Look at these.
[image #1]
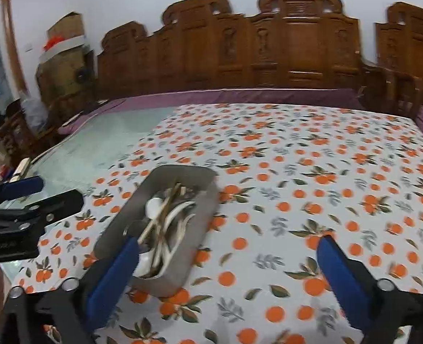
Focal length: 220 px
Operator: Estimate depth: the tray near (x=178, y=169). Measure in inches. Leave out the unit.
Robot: 15
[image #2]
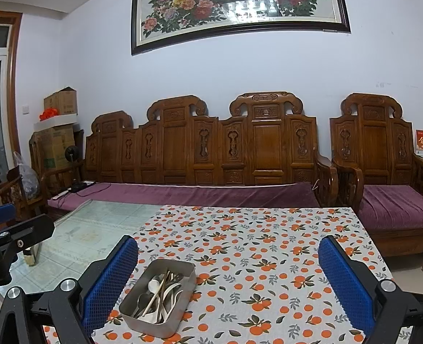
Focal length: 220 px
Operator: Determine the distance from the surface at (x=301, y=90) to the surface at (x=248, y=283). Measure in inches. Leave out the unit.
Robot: 54
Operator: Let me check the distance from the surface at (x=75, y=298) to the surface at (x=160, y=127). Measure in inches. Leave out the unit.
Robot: 70
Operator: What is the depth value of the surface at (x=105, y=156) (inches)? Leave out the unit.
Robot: 77
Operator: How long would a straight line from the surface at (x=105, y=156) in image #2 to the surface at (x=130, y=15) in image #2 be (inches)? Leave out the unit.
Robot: 54
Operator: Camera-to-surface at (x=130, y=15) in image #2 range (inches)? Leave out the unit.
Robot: 64
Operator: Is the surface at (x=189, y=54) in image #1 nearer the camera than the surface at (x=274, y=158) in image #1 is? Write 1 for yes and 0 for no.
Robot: 0
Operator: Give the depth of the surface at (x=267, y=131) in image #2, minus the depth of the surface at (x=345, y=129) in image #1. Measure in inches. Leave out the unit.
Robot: 40
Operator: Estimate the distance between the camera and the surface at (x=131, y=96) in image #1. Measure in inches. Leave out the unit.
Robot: 67
